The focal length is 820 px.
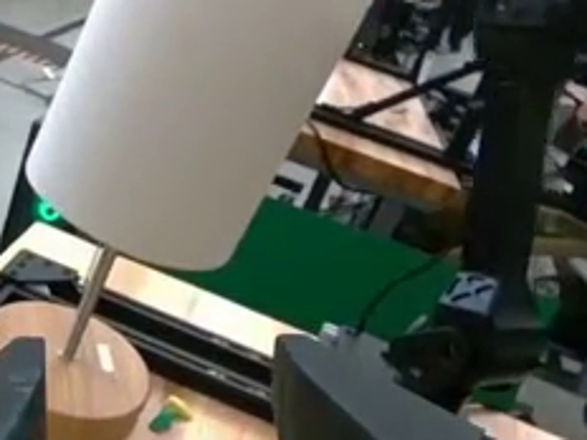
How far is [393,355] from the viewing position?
722mm

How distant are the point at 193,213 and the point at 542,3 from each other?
0.312 metres

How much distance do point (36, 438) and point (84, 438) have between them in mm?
523

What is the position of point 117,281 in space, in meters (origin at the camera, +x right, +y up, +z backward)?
(-0.175, -0.062, -0.802)

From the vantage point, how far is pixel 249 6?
460mm

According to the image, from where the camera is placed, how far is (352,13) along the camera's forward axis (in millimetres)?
501

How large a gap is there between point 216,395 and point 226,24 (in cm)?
36.5

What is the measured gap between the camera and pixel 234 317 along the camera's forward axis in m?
0.837

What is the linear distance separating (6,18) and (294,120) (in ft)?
15.637

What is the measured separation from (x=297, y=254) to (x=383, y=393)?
1.599 m

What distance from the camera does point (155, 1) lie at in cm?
46.3

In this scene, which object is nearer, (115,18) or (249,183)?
(115,18)

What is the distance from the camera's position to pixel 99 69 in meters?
0.484

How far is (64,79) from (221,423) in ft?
1.064

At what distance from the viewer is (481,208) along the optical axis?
69.4 cm

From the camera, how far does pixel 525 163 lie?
0.684 meters

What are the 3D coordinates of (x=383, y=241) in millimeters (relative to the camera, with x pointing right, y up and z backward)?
(166, -43, -1709)

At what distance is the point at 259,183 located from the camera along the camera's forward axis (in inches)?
21.13

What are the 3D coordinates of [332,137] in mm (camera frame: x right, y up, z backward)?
(70, 167, -1742)
